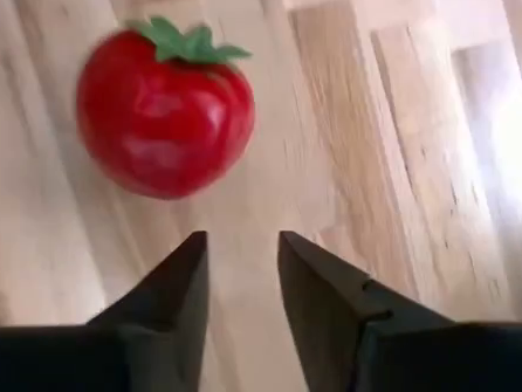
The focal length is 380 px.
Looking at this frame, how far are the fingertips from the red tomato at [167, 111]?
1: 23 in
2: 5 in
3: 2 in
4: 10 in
3
